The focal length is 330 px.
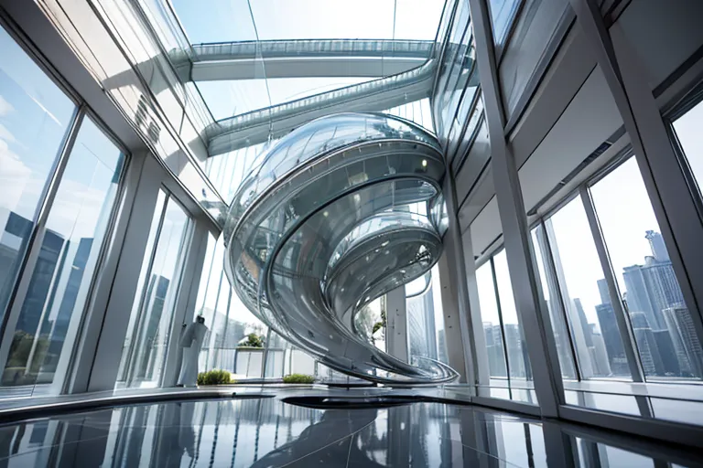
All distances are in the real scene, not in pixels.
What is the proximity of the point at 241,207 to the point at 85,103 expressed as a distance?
3.04 m

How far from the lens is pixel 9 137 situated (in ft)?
13.2

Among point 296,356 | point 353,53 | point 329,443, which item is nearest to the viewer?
point 329,443

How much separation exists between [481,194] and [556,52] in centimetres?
296

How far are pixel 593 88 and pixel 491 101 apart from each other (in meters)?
1.04

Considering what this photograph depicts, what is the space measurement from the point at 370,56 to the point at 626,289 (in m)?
7.74

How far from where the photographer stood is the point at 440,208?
7.90 meters

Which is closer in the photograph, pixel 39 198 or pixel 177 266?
pixel 39 198

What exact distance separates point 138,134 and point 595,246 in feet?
28.5

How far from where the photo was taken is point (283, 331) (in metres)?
5.40

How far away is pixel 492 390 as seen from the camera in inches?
197

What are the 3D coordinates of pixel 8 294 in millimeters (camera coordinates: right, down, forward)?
(-4307, 765, 4121)

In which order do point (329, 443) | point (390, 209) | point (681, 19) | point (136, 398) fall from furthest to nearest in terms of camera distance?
point (390, 209) → point (136, 398) → point (681, 19) → point (329, 443)

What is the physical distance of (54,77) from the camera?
4695 mm

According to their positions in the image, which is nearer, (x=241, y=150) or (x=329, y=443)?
(x=329, y=443)

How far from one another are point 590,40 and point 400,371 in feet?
16.1

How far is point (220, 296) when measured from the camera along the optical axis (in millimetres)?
9383

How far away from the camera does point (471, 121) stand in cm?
590

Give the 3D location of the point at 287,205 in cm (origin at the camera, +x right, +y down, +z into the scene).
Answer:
(-93, -42, 482)

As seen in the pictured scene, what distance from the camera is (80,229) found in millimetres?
5219

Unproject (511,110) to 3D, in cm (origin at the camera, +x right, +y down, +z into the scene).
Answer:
(189, -147, 388)

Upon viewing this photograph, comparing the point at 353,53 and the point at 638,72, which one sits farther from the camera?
the point at 353,53

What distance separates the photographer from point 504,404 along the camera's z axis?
332 centimetres
